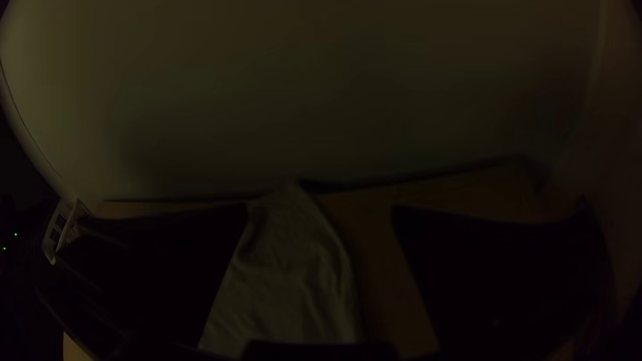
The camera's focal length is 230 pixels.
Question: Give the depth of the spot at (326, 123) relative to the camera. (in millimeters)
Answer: ~321 mm.

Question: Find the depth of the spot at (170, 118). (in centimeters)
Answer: ~31.3 cm.

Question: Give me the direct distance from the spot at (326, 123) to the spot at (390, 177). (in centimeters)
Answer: ~16.3 cm.

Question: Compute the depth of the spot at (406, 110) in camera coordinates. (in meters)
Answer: ~0.302 m.

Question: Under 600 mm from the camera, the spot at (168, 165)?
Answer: Yep.

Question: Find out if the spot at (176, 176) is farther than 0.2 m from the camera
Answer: Yep.

